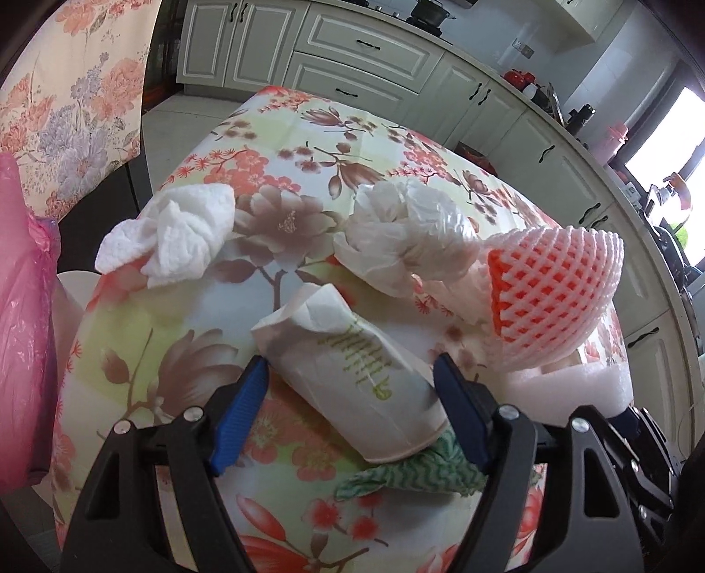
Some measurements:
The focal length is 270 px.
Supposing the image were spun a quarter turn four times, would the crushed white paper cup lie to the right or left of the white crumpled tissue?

right

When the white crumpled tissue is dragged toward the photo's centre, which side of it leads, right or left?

right

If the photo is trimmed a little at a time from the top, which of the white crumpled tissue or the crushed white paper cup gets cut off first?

the white crumpled tissue

